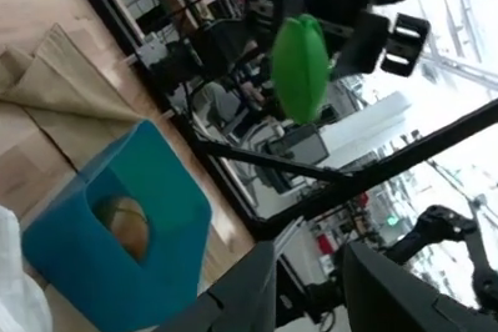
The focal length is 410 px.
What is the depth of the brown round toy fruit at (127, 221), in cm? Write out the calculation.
Real span ≈ 5.3 cm
Opposite edges: (107, 198), (148, 245)
Span in pixels = √((148 - 107)² + (245 - 198)²) = 62 px
Depth = focal length · real span / span in pixels = 410 · 5.3 / 62 = 35.0 cm
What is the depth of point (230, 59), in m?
0.690
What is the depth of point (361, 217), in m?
4.844
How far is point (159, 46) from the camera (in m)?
0.735
